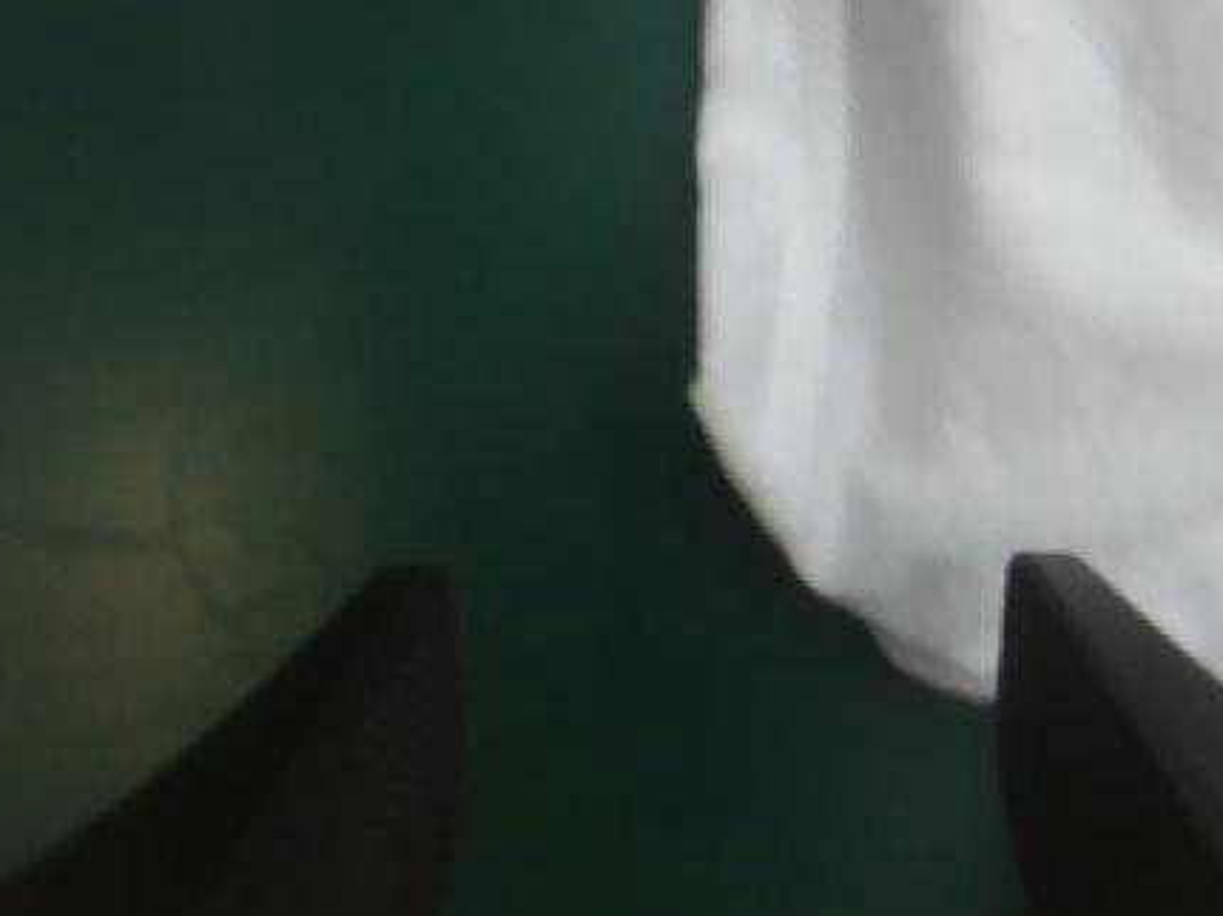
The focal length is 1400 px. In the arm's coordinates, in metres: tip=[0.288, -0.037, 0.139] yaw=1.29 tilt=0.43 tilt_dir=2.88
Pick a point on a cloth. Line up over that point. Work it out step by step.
Cloth: at (1167, 146)
Spot straight below the gripper: (732, 563)
Gap right in the picture: about 0.053 m
Gap up in the picture: about 0.052 m
Picture right, in the arm's axes = (cos(yaw), sin(yaw)) = (cos(1.29), sin(1.29)) = (0.277, 0.961)
Picture up, in the arm's axes = (-sin(yaw), cos(yaw)) = (-0.961, 0.277)
Move = gap right * picture right + gap up * picture up = 0.053 * (0.277, 0.961) + 0.052 * (-0.961, 0.277) = (-0.035, 0.065) m
Goal = tip + move = (0.288, -0.037) + (-0.035, 0.065) = (0.253, 0.028) m
Distance to move = sqrt((-0.035)^2 + 0.065^2) = 0.074 m
Lined up to begin with (within 0.02 m)? 0.074 >= 0.02, so no
